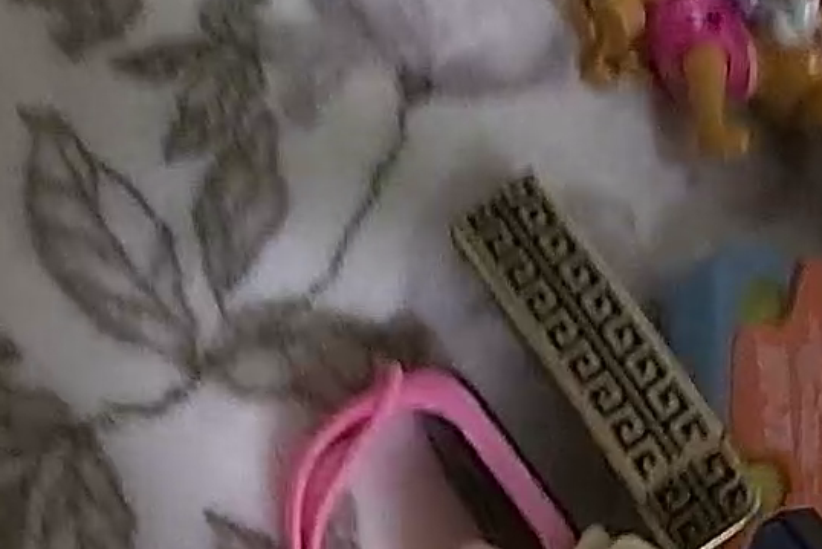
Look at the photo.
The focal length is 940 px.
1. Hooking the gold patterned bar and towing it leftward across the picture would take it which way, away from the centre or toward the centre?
toward the centre
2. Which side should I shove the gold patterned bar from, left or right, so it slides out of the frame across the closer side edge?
left
